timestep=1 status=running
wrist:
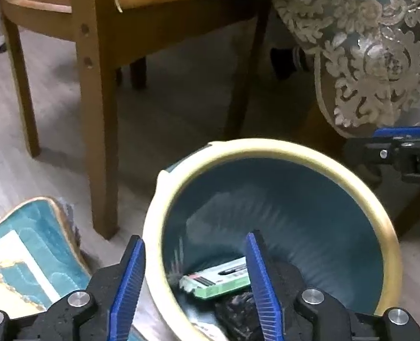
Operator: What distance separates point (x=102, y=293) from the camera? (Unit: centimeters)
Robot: About 8.3 centimeters.
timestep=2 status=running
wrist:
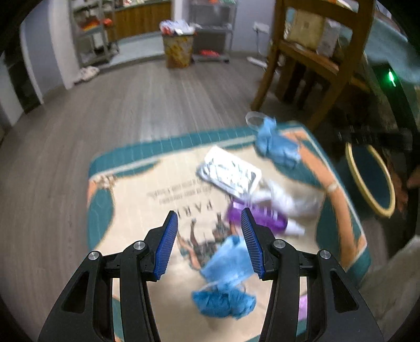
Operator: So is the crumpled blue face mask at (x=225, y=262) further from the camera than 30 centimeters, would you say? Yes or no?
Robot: No.
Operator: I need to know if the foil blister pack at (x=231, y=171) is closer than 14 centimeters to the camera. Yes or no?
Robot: No.
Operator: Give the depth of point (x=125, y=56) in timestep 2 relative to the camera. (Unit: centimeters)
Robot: About 131.6 centimeters.
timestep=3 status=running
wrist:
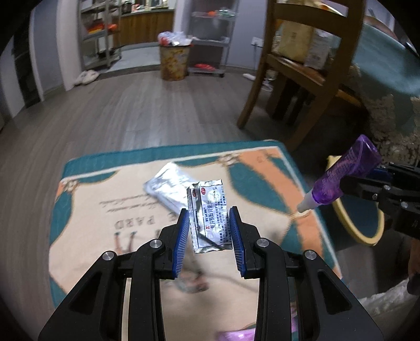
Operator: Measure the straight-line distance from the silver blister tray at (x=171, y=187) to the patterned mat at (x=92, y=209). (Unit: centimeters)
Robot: About 14.5 centimeters.
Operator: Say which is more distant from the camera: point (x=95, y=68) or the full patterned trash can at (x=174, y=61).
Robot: Point (x=95, y=68).
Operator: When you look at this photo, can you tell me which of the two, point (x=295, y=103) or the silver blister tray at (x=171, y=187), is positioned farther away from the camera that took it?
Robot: Point (x=295, y=103).
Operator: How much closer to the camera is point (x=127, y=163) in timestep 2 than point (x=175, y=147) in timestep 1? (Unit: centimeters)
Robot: 43.9 centimeters.
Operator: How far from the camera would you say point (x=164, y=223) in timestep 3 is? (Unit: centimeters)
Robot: About 22.5 centimeters.
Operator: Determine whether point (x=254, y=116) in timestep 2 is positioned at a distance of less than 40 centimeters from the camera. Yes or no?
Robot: No.
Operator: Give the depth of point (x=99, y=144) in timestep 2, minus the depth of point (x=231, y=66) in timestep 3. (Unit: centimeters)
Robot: -75.0 centimeters.
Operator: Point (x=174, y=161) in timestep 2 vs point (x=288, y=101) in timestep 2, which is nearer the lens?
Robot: Point (x=174, y=161) in timestep 2.
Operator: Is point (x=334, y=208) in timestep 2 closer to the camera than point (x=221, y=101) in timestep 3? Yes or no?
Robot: Yes.
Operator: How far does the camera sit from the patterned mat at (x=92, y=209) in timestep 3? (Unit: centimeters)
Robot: About 21.0 centimeters.
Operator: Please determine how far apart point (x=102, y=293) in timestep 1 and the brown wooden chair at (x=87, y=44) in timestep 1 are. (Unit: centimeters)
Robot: About 26.6 centimeters.
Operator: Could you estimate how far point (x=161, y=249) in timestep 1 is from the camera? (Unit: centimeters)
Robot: About 24.3 centimeters.
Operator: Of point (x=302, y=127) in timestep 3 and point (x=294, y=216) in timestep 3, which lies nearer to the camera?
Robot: Point (x=294, y=216) in timestep 3.
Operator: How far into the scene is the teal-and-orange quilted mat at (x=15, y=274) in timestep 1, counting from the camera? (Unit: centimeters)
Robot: About 22.1 centimeters.
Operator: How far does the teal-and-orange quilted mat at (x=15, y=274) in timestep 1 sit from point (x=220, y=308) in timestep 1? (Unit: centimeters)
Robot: About 29.7 centimeters.
